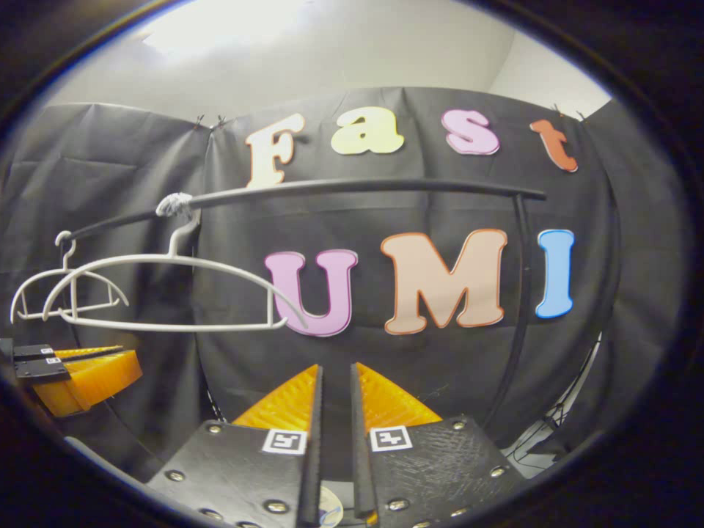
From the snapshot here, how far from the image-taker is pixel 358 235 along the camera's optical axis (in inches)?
25.23

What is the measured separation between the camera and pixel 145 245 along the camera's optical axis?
0.532m

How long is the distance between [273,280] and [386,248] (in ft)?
1.209

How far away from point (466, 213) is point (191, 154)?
1.124 meters

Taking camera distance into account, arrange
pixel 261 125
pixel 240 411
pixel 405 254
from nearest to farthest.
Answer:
pixel 405 254, pixel 240 411, pixel 261 125

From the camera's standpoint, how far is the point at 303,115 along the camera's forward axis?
771mm

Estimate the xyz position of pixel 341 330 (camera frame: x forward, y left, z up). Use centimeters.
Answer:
(65.7, 2.9, -21.9)

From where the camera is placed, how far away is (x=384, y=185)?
0.257 m

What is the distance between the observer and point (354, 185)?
0.255 meters

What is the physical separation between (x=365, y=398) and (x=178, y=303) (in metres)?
0.846

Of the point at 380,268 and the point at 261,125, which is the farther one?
the point at 261,125

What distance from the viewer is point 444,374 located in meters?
0.583

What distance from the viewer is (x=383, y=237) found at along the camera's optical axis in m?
0.623

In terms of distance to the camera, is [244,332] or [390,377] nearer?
[390,377]

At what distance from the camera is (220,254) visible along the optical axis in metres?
0.753

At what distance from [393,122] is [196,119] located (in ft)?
3.292

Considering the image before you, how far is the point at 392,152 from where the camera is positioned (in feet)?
2.189

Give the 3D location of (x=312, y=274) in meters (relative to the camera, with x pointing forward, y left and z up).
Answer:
(0.679, 0.117, -0.035)

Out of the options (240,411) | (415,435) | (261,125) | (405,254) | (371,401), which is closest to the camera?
(415,435)

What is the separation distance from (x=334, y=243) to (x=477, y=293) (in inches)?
16.96

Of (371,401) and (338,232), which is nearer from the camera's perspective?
(371,401)

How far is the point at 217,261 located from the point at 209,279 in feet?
0.261

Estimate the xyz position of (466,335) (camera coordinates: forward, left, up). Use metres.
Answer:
(0.582, -0.328, -0.226)
